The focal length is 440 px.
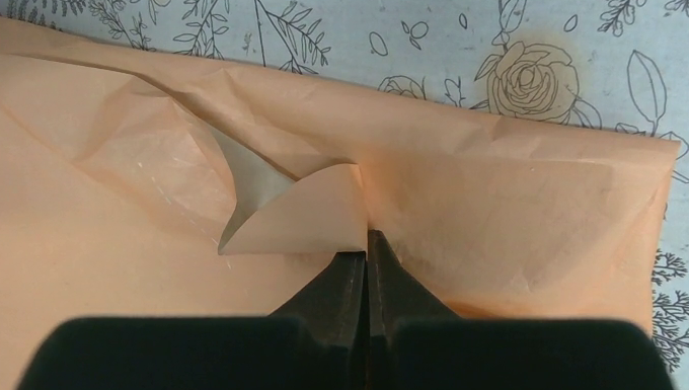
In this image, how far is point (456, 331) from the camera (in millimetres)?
33

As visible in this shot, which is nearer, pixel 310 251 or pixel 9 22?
pixel 310 251

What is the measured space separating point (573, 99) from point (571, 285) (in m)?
0.056

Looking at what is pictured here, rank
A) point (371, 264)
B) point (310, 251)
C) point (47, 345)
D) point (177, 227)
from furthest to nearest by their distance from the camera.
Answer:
point (177, 227)
point (310, 251)
point (371, 264)
point (47, 345)

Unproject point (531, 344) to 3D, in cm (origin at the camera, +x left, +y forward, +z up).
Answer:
(-1.4, 3.2, -1.1)

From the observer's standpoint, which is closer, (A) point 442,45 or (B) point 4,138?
(A) point 442,45

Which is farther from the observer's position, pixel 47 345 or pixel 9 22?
pixel 9 22

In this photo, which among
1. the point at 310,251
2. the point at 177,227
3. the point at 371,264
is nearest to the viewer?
the point at 371,264

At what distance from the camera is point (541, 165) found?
12.6 cm

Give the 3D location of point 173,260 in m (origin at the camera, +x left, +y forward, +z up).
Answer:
(0.065, 0.173, -0.025)

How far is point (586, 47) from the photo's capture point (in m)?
0.115

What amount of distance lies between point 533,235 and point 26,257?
0.654 feet

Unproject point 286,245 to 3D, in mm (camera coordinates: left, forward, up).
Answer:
(18, 140, -16)

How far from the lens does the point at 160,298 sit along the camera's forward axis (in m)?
0.179

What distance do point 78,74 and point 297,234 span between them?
9.6 centimetres

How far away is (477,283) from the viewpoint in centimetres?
14.0

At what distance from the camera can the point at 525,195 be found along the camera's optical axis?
0.422ft

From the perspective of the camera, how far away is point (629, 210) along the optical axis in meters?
0.120

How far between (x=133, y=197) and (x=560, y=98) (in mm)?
149

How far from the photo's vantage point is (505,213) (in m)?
0.132

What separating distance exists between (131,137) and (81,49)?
0.143 feet

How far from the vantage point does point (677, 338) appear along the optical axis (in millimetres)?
134

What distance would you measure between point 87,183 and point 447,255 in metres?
0.136
